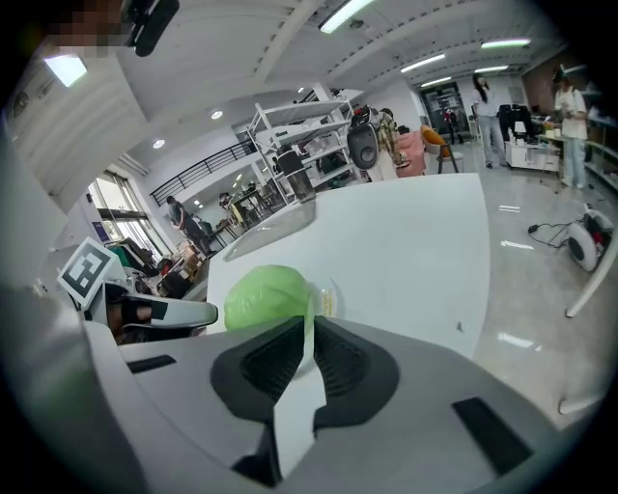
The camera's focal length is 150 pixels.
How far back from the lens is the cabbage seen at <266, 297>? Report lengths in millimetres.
I'd say 122mm.
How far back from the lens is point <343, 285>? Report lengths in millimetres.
I'd say 172mm.
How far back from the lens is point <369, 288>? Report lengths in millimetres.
I'd say 151mm.
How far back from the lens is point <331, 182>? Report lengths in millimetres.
I'd say 2566mm.
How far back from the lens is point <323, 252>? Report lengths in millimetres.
I'd say 253mm.
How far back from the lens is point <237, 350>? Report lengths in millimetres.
I'd say 60mm.
